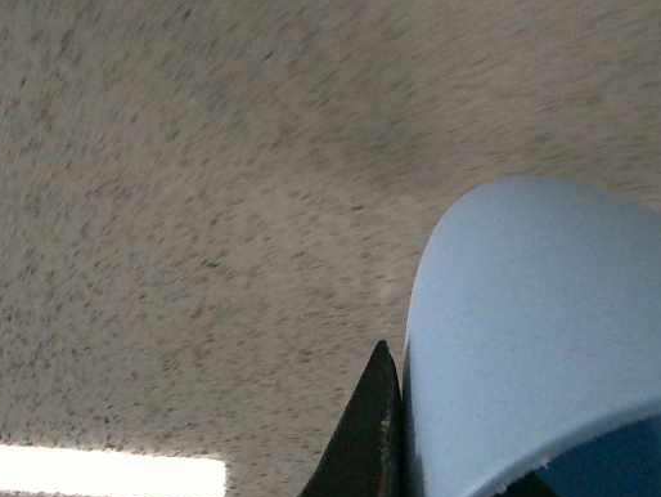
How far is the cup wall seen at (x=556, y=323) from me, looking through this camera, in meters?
0.068 meters
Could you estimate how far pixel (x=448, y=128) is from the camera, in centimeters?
22.9 centimeters
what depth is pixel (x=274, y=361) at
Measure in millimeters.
233 millimeters
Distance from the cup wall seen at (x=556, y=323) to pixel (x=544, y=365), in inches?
0.3 inches
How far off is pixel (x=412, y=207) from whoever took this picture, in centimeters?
23.0 centimeters
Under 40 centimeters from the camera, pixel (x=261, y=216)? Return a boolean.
true
